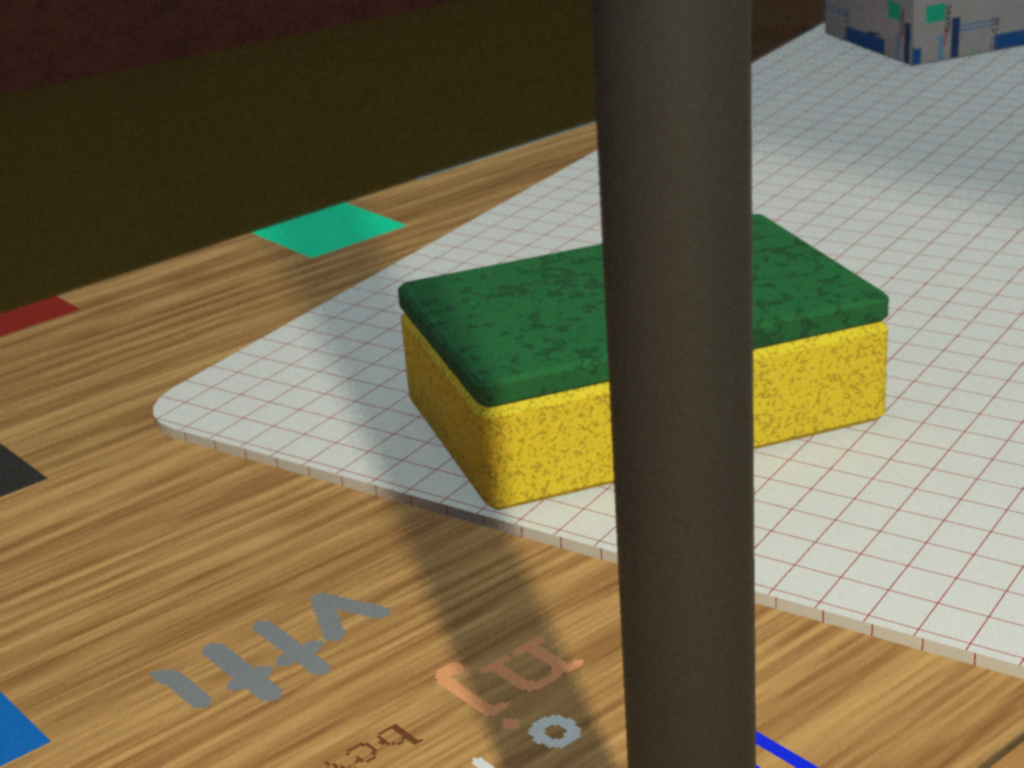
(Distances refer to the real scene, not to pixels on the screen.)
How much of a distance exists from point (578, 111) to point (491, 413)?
9.951 feet

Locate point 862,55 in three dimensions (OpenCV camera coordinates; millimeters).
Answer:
(137, -128, 642)

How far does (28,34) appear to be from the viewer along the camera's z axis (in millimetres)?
3740

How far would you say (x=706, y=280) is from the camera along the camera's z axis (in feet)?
0.51

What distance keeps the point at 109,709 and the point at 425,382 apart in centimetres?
10.9

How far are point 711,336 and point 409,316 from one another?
0.22 metres

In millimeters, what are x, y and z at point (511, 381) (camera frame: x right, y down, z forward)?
(0, -1, 329)

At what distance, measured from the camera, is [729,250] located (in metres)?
0.16

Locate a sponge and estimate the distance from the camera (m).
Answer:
(546, 361), 0.334 m

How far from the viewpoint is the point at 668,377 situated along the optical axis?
0.16 metres

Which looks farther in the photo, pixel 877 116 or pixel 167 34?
pixel 167 34

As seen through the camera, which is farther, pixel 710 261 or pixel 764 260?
pixel 764 260

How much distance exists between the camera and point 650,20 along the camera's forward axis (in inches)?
5.71

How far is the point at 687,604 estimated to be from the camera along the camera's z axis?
17.1cm

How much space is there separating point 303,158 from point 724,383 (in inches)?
120.17

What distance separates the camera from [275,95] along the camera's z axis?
3.58 meters

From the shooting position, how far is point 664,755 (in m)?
0.18
